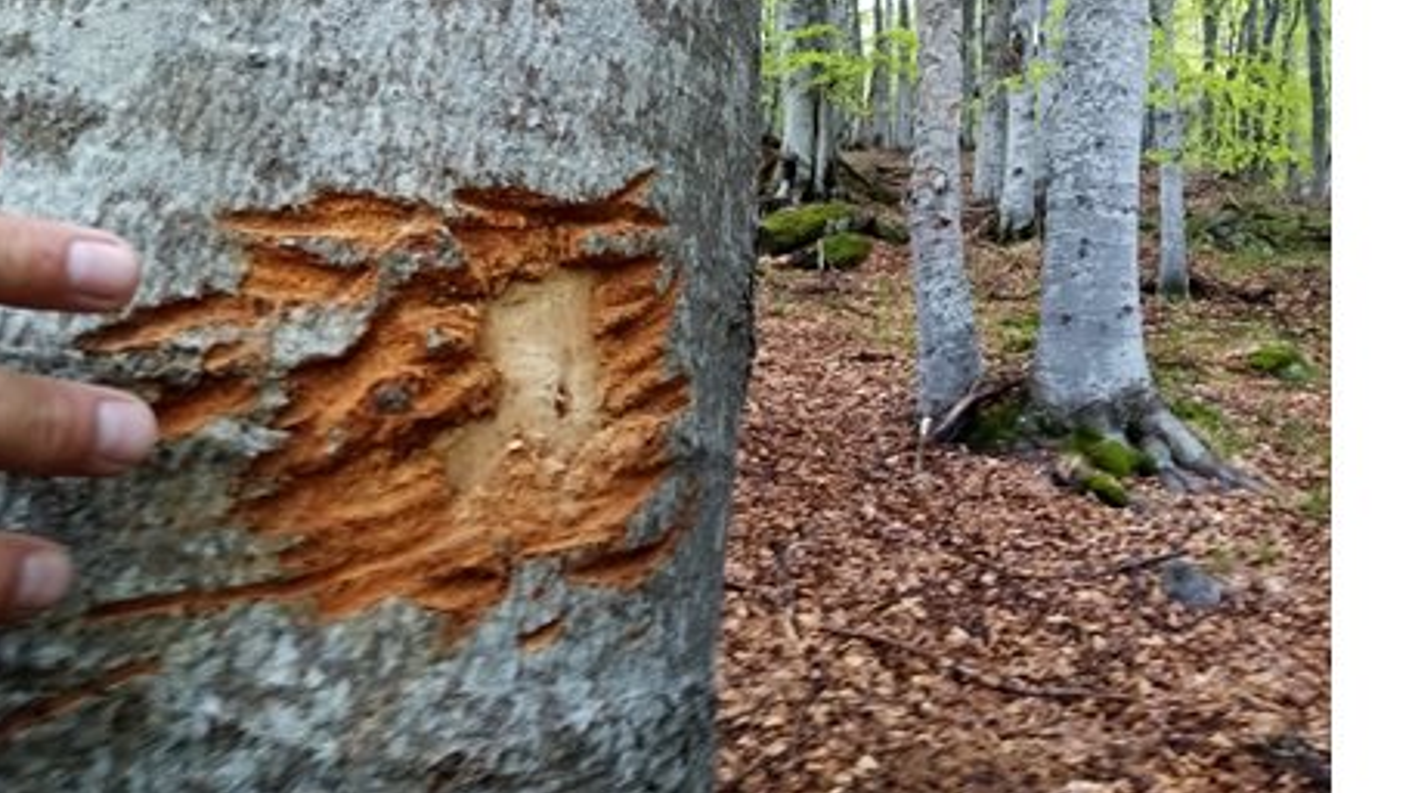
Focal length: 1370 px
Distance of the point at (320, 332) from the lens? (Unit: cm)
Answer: Approximately 71.1 cm.
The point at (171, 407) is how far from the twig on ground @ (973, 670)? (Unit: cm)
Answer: Approximately 178.7 cm.
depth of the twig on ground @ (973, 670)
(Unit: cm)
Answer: Approximately 218.5 cm.
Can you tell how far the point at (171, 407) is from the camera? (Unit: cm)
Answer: Approximately 68.8 cm.
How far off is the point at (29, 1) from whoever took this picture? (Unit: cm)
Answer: Approximately 67.7 cm.
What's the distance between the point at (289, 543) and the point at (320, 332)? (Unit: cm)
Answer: Approximately 10.9 cm.
